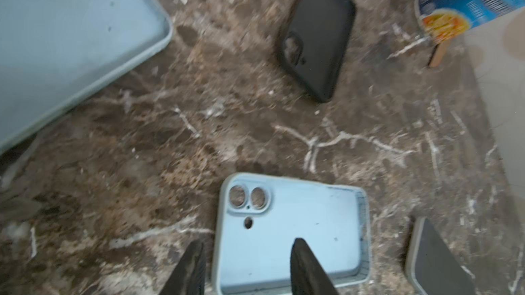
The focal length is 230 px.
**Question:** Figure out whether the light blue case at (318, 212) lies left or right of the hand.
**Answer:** right

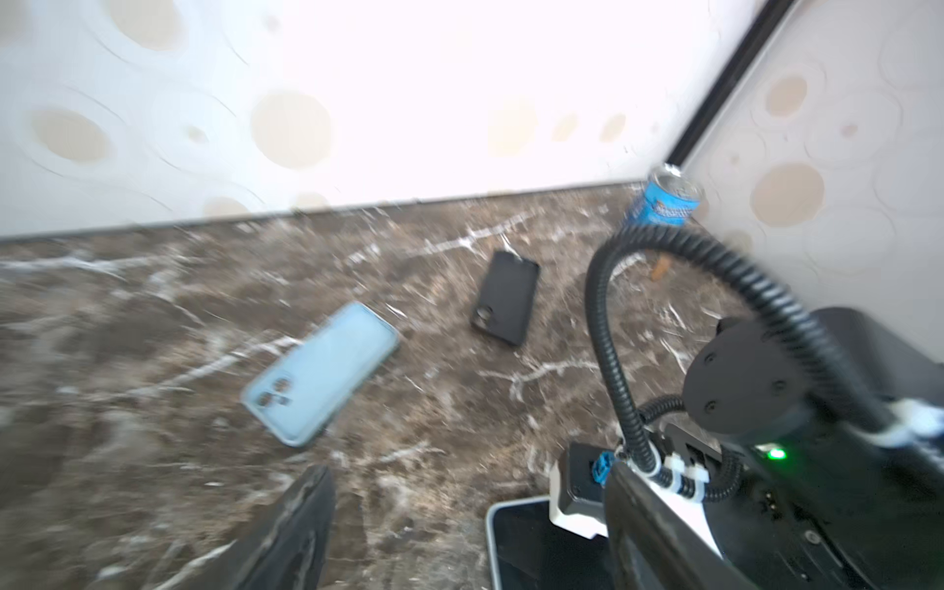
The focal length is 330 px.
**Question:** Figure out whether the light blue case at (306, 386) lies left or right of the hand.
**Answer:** left

